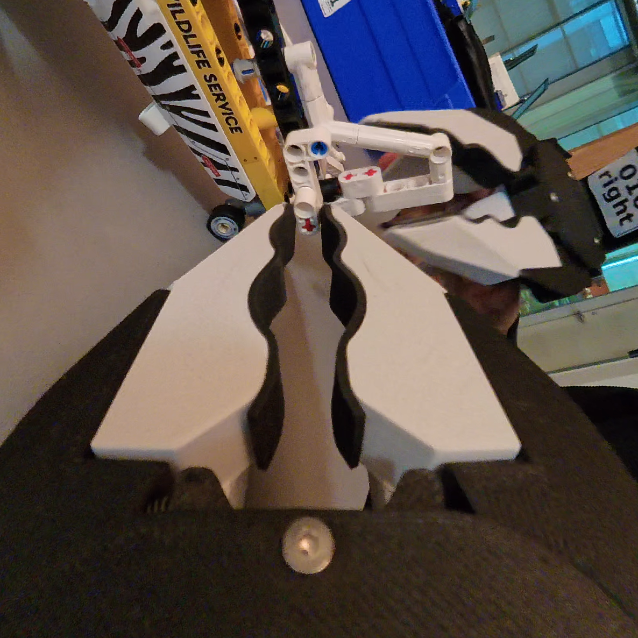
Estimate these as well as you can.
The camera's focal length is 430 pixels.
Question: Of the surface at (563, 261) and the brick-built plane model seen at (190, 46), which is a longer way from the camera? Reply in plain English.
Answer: The surface at (563, 261), I'd say.

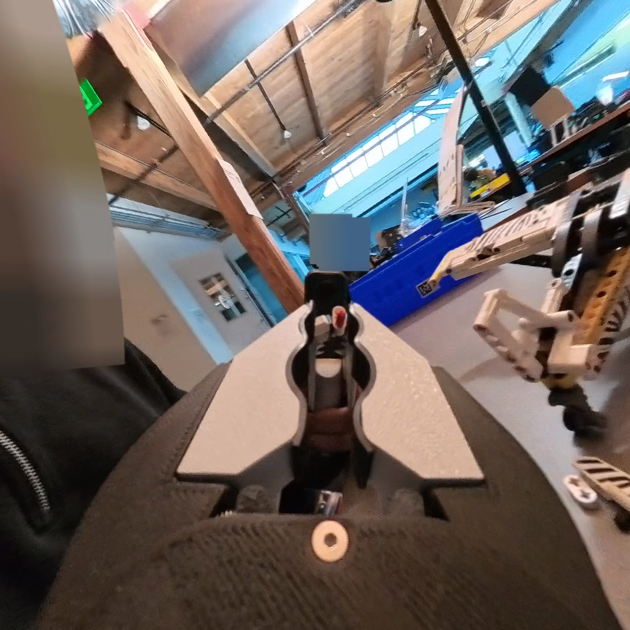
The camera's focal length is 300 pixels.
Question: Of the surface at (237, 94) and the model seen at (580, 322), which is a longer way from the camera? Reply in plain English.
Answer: The surface at (237, 94), I'd say.

